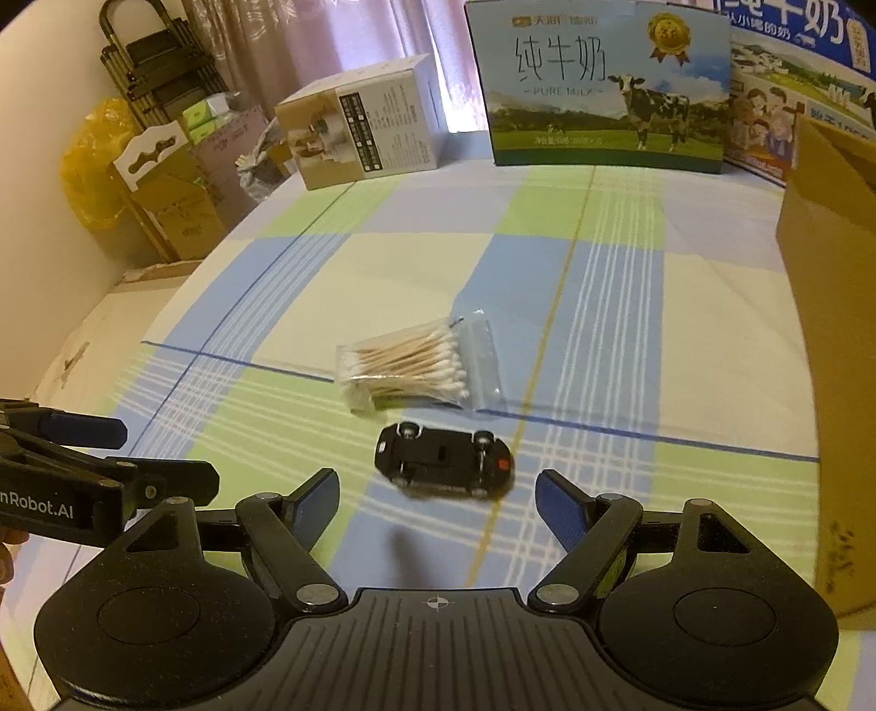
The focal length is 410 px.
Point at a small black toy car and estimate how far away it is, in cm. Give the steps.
Location: (443, 461)
Edges: (375, 452), (514, 469)
Size in the image = sqrt((514 - 375)^2 + (469 - 452)^2) = 140 px
Physical size: about 6.9 cm
Distance from the camera = focal length * physical size / size in the image = 410 * 6.9 / 140 = 20.2 cm
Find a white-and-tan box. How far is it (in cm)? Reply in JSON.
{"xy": [361, 125], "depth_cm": 41.2}
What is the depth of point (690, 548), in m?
0.064
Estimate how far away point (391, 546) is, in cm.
19.4
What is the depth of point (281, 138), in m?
0.967
